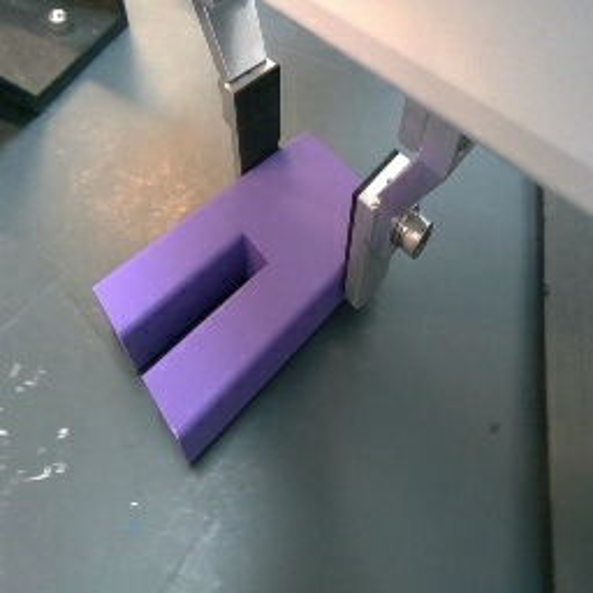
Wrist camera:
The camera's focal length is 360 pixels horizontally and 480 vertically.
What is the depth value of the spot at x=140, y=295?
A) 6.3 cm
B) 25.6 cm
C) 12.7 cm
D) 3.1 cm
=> C
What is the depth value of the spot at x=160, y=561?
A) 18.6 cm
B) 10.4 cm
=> B
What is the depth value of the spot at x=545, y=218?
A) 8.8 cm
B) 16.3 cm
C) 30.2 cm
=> B
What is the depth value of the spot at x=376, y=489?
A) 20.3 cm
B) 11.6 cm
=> B
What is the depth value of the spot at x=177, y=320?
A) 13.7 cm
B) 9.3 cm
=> A
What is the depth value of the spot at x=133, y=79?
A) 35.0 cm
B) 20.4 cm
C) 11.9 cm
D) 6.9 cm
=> B
